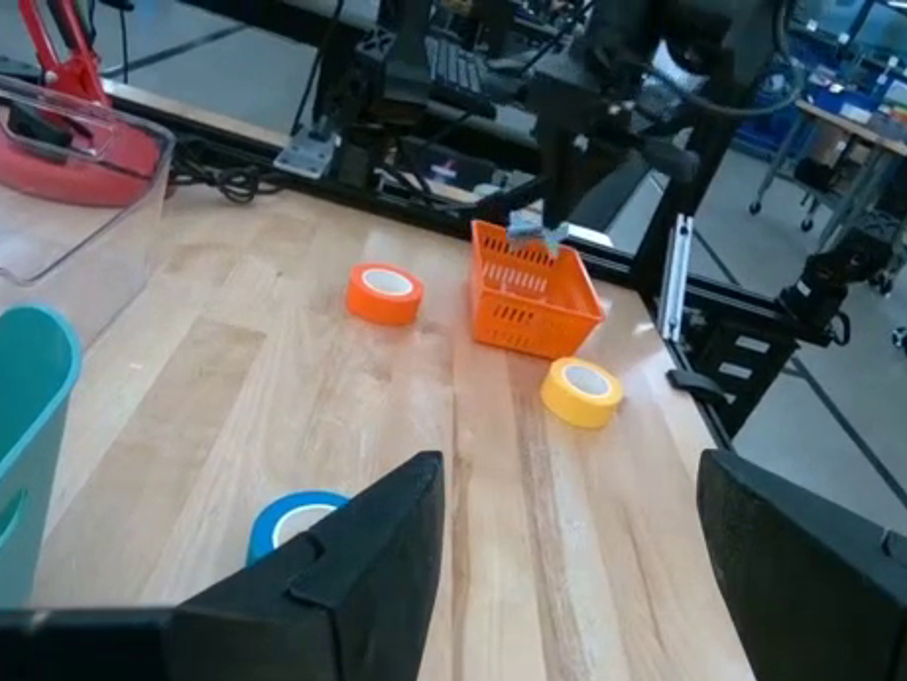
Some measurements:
If the yellow tape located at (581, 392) slid into the orange-red tape roll, which way would the orange-red tape roll get knocked from the camera's view, left or right?
Answer:
left
If a robot sorting these two by position mixed up its rule and ordered them right-to-left instead of left-to-right, which comes first, the orange-red tape roll or the yellow tape?
Answer:
the yellow tape
